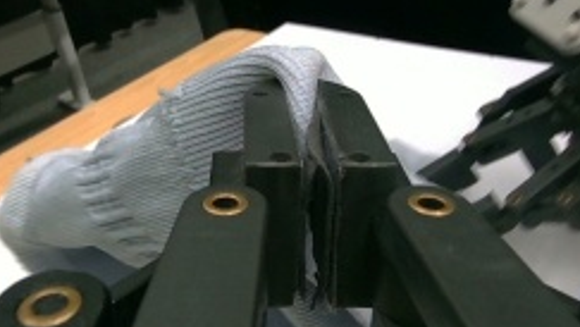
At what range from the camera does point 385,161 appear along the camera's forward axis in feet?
0.280

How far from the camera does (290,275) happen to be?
0.090 metres

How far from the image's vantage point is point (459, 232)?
72mm

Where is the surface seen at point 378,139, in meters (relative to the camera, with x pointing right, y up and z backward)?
(0.015, 0.004, -0.092)

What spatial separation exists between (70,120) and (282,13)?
2.942 ft

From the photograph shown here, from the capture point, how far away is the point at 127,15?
7.965ft

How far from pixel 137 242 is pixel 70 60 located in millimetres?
1848

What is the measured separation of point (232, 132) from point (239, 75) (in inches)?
0.57

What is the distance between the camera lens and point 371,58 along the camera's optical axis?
1.835 ft

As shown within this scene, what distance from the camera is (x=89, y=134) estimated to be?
0.496 m

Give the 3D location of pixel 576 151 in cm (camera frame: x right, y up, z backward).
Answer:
(13.8, 0.6, -25.6)

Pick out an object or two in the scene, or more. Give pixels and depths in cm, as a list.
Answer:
- garment (151,168): 13.9 cm

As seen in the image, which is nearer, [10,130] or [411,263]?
[411,263]

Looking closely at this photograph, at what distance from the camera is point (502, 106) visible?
309mm

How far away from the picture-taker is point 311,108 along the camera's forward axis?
0.108m

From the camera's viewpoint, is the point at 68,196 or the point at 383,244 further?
the point at 68,196

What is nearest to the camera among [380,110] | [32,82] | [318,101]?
[318,101]

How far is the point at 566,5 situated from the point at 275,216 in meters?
0.224
